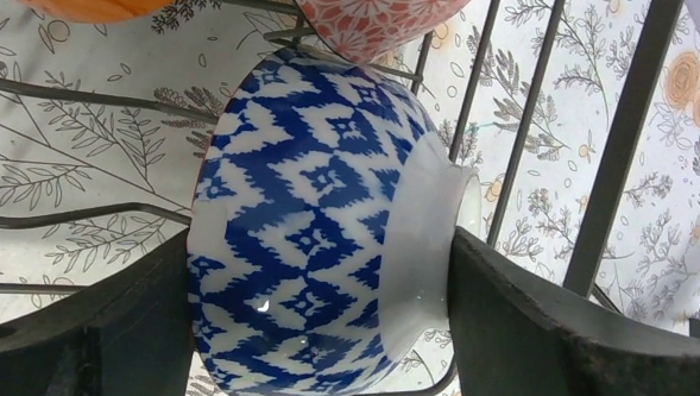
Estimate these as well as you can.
Q: Which sits further from the lens, point column 125, row 182 or point column 5, row 105? Reply in plain English.
A: I think point column 125, row 182.
Q: Depth estimate for point column 185, row 144, please. [inches] Reply in plain English.
A: It's 8.3 inches away.
Q: Give me the direct distance from point column 357, row 111 to point column 26, row 94. [inches] Reply in plain English.
A: Best guess: 5.2 inches.
Q: Point column 302, row 268 or point column 26, row 94: which one is farther away from the camera? Reply in plain English.
A: It would be point column 26, row 94.
Q: Let me know whether point column 357, row 111 is farther from the camera than 3 inches.
A: yes
Q: Distance from point column 302, row 268 to point column 125, row 182? [inches] Reply in plain English.
A: Estimated: 4.9 inches.
